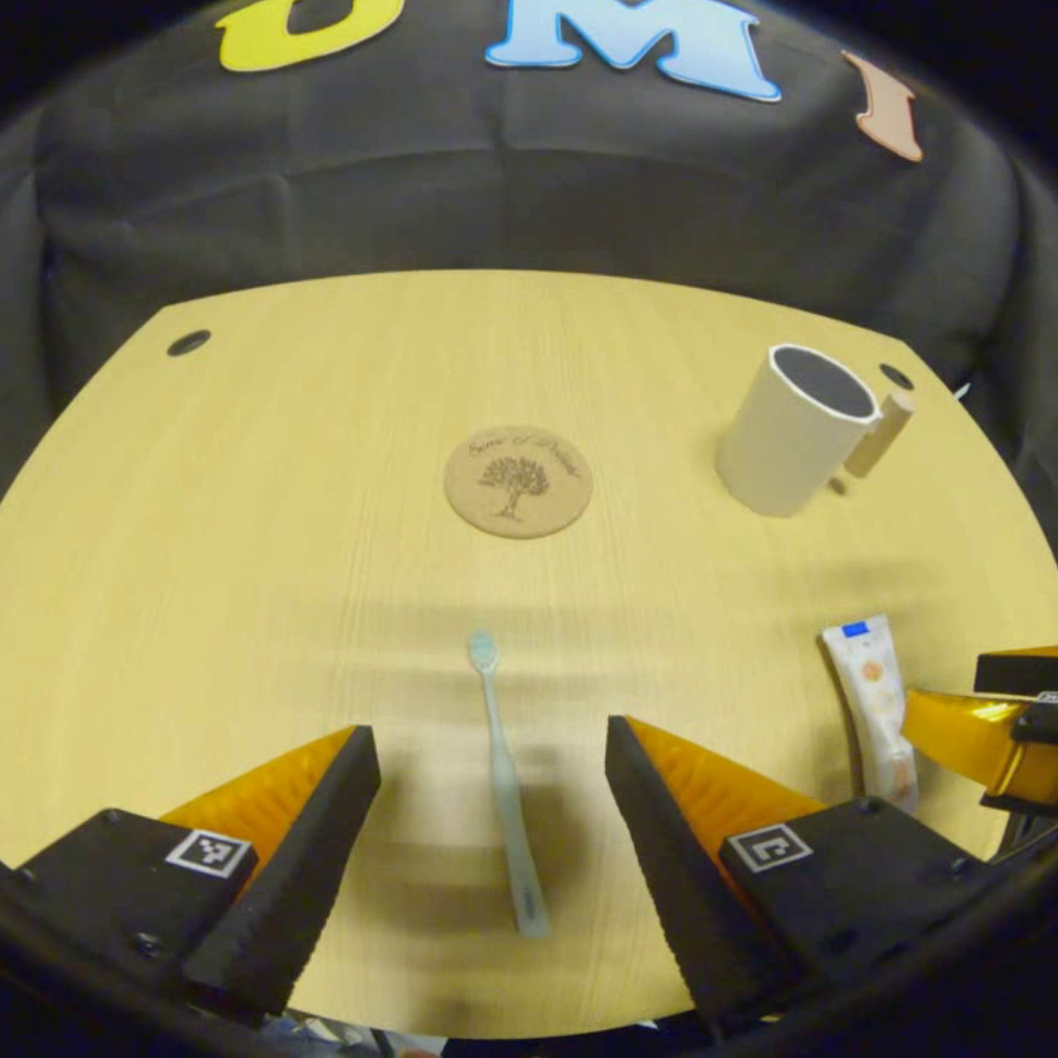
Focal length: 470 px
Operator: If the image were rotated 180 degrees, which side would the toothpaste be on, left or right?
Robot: left
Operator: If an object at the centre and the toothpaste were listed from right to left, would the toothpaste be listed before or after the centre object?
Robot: before
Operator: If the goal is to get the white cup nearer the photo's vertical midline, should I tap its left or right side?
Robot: right
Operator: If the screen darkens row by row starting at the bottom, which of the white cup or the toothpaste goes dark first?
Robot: the toothpaste
